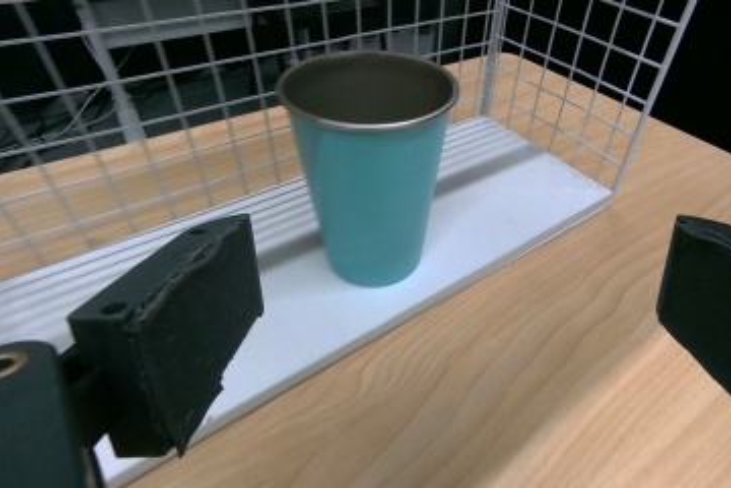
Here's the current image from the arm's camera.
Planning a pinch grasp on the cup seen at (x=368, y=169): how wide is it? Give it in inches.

2.7

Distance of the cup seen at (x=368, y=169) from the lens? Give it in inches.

7.9

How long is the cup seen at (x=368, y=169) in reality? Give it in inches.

4.9

